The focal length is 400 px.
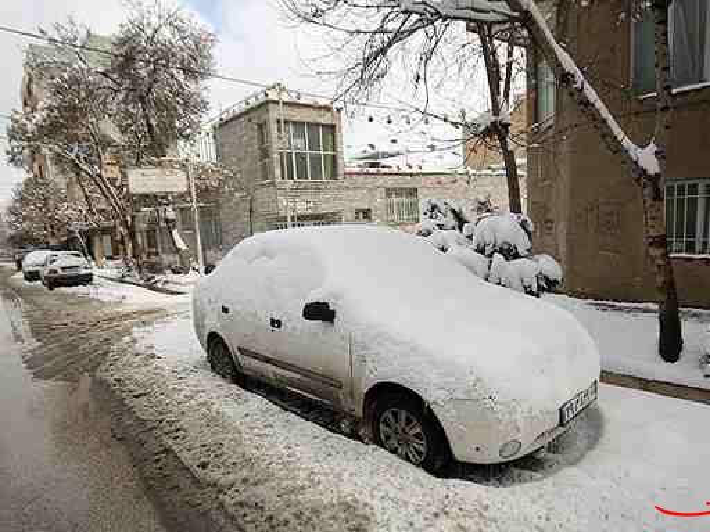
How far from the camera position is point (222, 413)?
12.8 ft

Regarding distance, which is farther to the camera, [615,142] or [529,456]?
[615,142]

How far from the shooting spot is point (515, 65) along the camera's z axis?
29.7 feet

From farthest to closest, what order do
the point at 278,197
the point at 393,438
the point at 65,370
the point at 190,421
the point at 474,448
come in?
the point at 278,197 > the point at 65,370 > the point at 190,421 > the point at 393,438 > the point at 474,448

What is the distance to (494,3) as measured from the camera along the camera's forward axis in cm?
510

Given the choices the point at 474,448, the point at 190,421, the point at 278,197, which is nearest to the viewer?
the point at 474,448

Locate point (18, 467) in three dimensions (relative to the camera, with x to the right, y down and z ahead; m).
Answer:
(-2.66, 1.60, 3.29)

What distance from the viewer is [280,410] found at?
3.88m

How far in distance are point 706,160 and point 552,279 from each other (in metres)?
3.77

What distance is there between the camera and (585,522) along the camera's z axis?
7.34 ft

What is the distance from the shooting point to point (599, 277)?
758 centimetres

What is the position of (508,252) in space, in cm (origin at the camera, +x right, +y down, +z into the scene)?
(205, -18, 533)

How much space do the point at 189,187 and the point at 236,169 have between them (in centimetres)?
275

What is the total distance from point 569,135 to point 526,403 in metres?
7.21

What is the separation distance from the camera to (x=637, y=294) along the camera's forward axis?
7.11 m

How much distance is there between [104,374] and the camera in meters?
5.45

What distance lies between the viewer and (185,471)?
3039mm

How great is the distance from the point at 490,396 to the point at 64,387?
522 cm

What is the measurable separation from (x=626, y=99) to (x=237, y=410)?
7914mm

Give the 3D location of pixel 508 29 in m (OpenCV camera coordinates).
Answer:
(2.70, -4.15, 7.03)

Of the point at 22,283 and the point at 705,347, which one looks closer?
the point at 705,347

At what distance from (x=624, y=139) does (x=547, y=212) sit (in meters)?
6.59

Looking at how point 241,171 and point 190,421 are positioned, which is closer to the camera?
point 190,421
